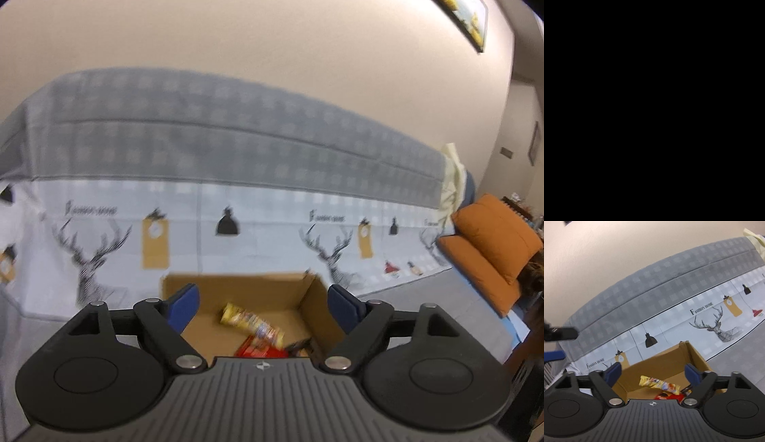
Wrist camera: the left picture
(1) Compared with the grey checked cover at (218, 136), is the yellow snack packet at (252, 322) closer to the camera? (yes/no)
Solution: Yes.
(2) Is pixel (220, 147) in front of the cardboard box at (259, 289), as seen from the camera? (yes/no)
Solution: No.
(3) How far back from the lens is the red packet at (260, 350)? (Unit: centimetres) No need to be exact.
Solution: Looks like 39 cm.
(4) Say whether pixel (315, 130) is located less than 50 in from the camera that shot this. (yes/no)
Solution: Yes.
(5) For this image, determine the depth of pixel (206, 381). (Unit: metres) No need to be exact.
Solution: 0.05 m or so.
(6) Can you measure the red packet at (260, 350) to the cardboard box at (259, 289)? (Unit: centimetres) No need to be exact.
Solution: Around 11 cm, point to point.
